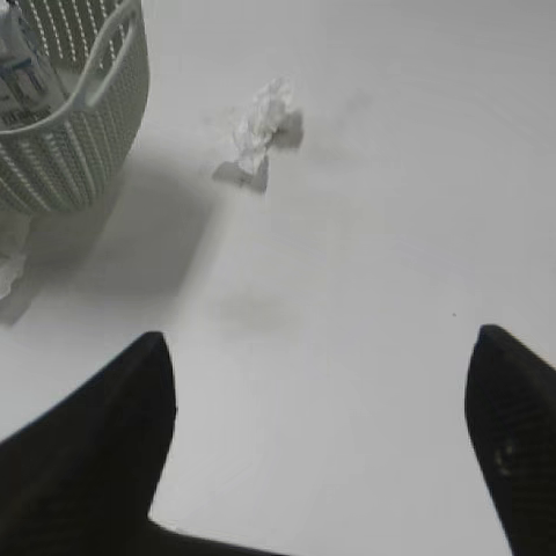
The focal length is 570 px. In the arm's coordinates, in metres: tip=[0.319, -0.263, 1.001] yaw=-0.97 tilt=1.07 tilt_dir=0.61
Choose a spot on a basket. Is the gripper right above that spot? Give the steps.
Basket: pixel (59, 150)
Going straight down, the gripper lands at: (323, 551)
Offset right in the picture ≈ -0.132 m
Offset up in the picture ≈ 0.170 m
Picture right, in the arm's axes = (cos(yaw), sin(yaw)) = (cos(-0.97), sin(-0.97)) = (0.565, -0.825)
Picture up, in the arm's axes = (-sin(yaw), cos(yaw)) = (0.825, 0.565)
Move = offset right · picture right + offset up · picture up = -0.132 · (0.565, -0.825) + 0.170 · (0.825, 0.565) = (0.066, 0.205) m
Goal = tip + move = (0.319, -0.263) + (0.066, 0.205) = (0.385, -0.058) m
Length of the move = √(0.066² + 0.205²) = 0.215 m
Lined up (within 0.02 m)? 0.215 ≥ 0.02, so no
